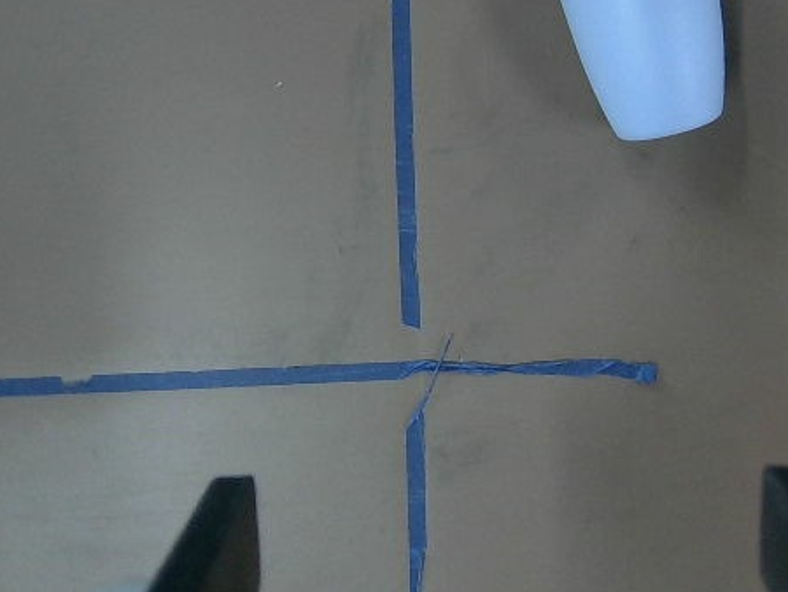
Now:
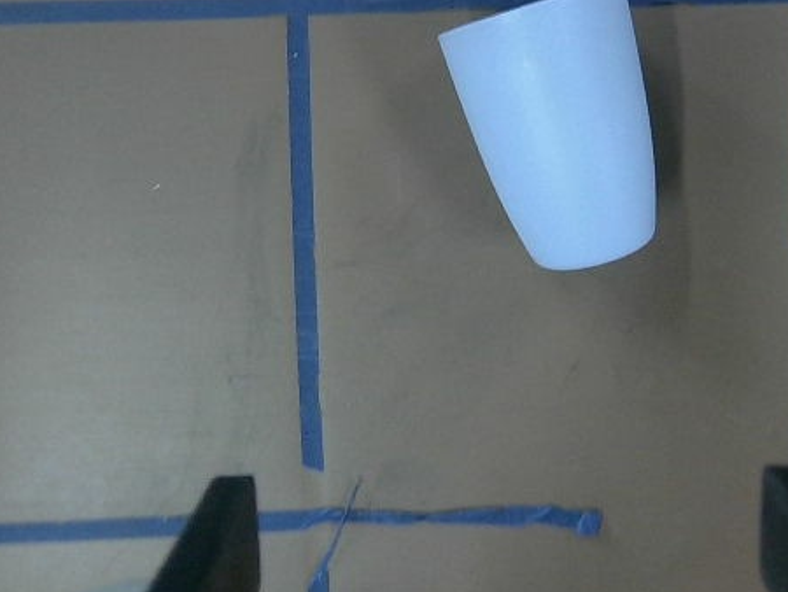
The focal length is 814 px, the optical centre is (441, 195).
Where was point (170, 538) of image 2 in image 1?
[289, 386]
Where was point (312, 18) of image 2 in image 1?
out of view
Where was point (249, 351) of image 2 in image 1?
[357, 225]
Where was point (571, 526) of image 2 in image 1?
[631, 377]
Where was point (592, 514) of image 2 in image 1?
[650, 366]
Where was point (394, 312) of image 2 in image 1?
[481, 193]
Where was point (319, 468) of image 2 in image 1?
[416, 326]
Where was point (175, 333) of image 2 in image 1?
[295, 210]
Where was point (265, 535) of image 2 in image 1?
[367, 383]
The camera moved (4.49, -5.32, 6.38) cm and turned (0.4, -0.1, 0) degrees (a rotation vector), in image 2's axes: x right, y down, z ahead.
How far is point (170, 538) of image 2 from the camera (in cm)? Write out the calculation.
In image 1: (289, 386)
Lens distortion: small
With the camera's turn undone = (289, 386) rotated by (-0.4, 0.1, 0) degrees = (290, 392)
Parallax in y = 392 − 538 = -146 px
Pixels from centre = 392 − 195 = 197 px
Depth = (focal length × move down − pixels from centre × move ahead) ÷ parallax = (814 × (-5.32) − 197 × 6.38) ÷ (-146) = (-4330.48 − 1256.86) ÷ (-146) = -5587.34 ÷ (-146) = 38.3 cm
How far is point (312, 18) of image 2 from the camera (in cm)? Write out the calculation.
In image 1: out of view, so can't triangulate
Depth by eye ≈ 37.5 cm
